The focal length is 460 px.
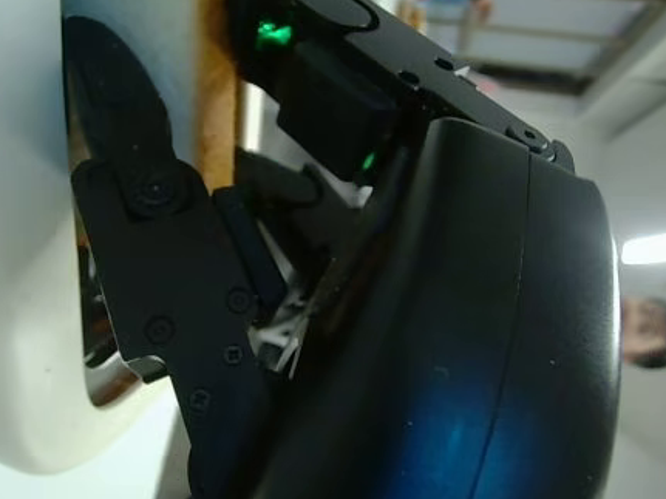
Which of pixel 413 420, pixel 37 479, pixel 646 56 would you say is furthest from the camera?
pixel 646 56

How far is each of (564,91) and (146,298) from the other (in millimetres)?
4976

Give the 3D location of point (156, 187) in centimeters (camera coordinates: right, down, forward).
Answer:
(-3.0, -1.1, 7.6)

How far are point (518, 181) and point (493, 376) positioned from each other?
0.031 m

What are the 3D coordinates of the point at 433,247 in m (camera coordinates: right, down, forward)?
(0.013, 0.000, 0.065)

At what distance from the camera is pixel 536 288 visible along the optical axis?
0.216 ft

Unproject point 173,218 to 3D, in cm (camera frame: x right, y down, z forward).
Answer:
(-2.7, -0.5, 7.6)

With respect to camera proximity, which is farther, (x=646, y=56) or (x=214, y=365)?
(x=646, y=56)

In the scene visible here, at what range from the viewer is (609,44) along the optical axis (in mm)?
3844

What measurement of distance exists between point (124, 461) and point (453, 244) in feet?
1.700

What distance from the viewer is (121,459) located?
0.468 meters

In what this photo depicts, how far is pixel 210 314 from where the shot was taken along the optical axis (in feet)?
0.236

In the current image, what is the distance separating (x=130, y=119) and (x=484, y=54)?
4.708 metres

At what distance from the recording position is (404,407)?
56 millimetres

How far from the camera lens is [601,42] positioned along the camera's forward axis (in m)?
3.837

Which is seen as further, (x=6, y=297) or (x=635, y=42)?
(x=635, y=42)

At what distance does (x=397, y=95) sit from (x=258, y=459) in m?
0.068

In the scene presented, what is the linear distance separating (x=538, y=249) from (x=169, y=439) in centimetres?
60.5

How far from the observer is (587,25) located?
145.36 inches

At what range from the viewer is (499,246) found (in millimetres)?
67

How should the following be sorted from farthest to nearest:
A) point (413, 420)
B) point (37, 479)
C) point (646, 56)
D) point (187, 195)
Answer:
1. point (646, 56)
2. point (37, 479)
3. point (187, 195)
4. point (413, 420)

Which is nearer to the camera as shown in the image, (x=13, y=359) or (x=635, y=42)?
(x=13, y=359)

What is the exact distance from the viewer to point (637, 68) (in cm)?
372.6
